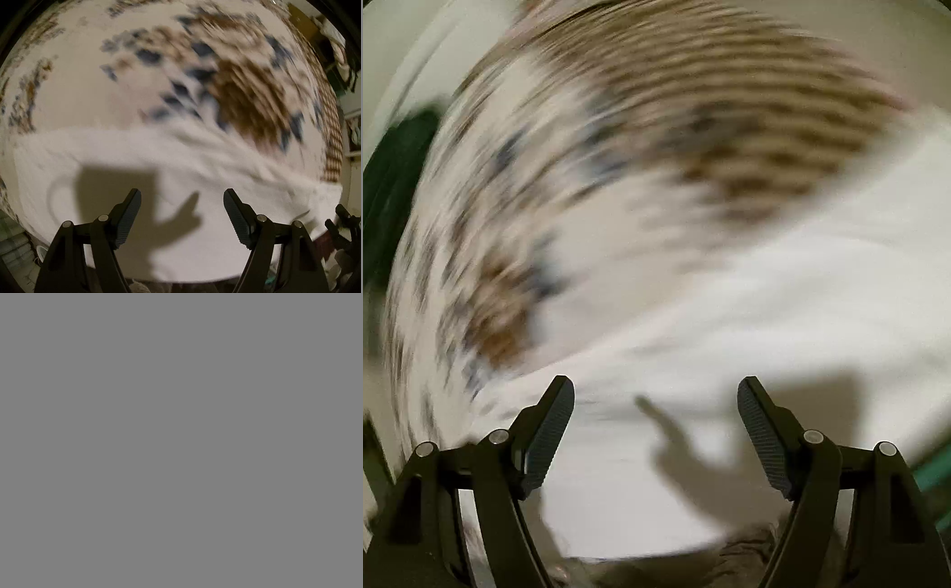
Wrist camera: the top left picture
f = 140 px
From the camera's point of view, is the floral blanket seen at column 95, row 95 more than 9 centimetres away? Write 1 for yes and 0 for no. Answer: 1
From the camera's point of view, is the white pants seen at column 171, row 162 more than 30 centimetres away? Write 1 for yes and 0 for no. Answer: 0
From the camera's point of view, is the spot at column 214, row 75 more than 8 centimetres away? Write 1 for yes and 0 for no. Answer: 1
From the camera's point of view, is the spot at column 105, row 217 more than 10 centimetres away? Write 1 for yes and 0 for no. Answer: 0
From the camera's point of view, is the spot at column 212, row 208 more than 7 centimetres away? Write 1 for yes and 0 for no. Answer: 1
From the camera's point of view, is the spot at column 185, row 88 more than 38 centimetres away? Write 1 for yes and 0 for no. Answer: 0
